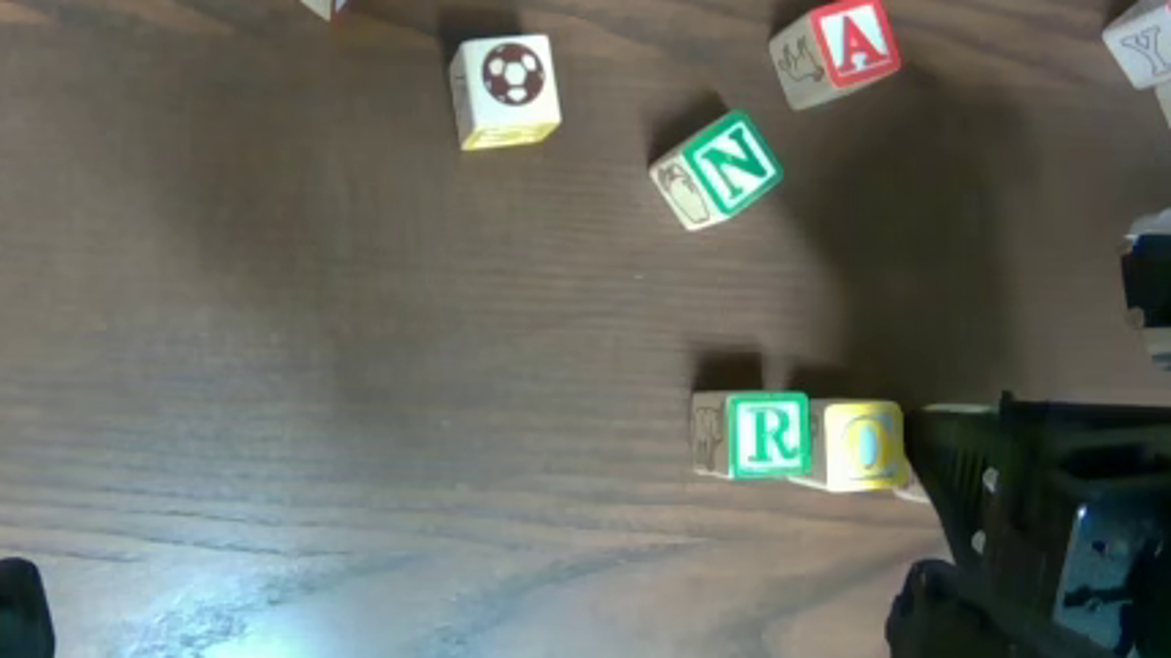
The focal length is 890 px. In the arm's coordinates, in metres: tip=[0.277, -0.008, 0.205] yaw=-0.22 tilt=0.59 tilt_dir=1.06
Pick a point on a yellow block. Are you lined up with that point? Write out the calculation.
Yellow block: at (858, 446)
Spot straight below the gripper: (342, 463)
Offset right in the image ≈ 0.176 m
Offset up in the image ≈ 0.007 m
Image right, in the arm's axes = (cos(yaw), sin(yaw)) = (cos(-0.22), sin(-0.22)) = (0.976, -0.218)
Image up, in the arm's axes = (-sin(yaw), cos(yaw)) = (0.218, 0.976)
Move = offset right · image right + offset up · image up = 0.176 · (0.976, -0.218) + 0.007 · (0.218, 0.976) = (0.173, -0.032) m
Target = tip + move = (0.277, -0.008) + (0.173, -0.032) = (0.450, -0.040) m
Length of the move = √(0.173² + (-0.032)²) = 0.176 m
Lined up (within 0.02 m)? 0.176 ≥ 0.02, so no
